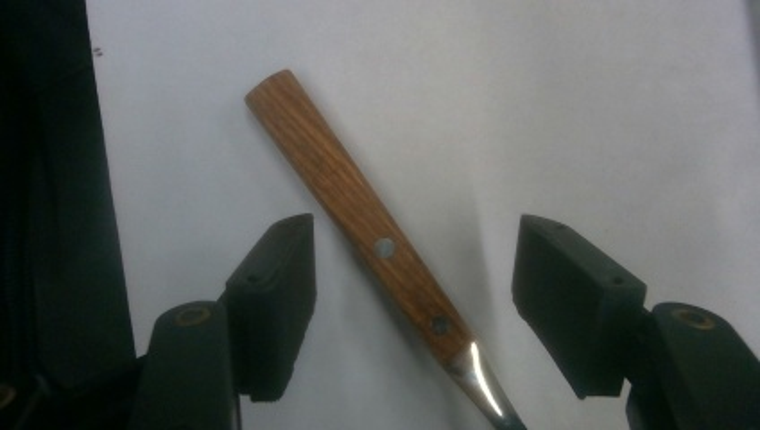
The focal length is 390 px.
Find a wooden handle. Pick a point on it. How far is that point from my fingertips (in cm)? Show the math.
Where the fingertips would meet: at (410, 237), depth ≈ 11.2 cm
Wooden handle: at (280, 104), depth ≈ 11.8 cm
Ahead = object depth − fingertip depth = 11.8 − 11.2 = 0.6 cm
Right of the fingertips ≈ -3.9 cm
Down from the fingertips ≈ -4.0 cm
Distance = √(ahead² + right² + down²) = √(0.6² + (-3.9)² + (-4.0)²) = 5.6 cm
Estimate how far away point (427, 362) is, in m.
0.127
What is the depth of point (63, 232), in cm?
12.7
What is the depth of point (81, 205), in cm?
12.7
